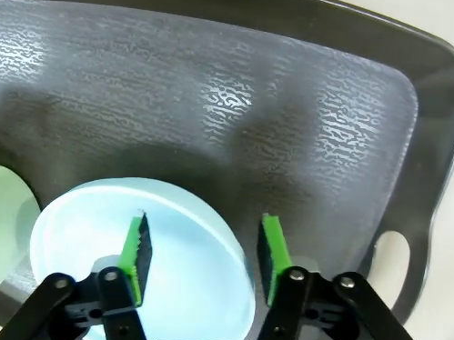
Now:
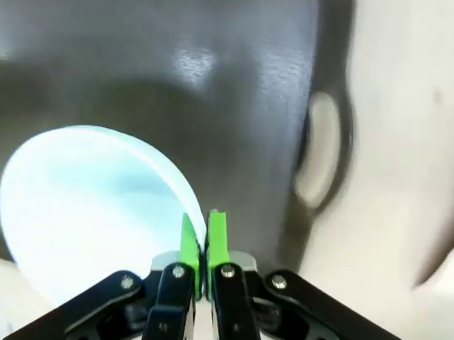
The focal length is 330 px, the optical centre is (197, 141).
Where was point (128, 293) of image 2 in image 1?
on the gripper
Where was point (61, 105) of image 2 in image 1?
[66, 182]
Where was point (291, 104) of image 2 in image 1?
[357, 233]
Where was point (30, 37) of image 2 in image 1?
[35, 89]
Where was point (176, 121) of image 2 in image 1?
hidden
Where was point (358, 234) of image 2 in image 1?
out of view
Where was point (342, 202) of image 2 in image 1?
hidden
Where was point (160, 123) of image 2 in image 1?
hidden
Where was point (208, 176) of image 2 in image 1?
hidden
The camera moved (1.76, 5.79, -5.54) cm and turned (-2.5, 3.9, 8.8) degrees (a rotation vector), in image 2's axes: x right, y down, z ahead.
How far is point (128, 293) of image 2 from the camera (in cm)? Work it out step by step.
Match in image 1: it moves with the camera, so can't triangulate
Depth ~ 9.5 cm
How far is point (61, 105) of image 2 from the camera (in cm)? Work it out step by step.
Match in image 1: (66, 182)
Lens distortion: too large to triangulate
Depth ~ 24.2 cm
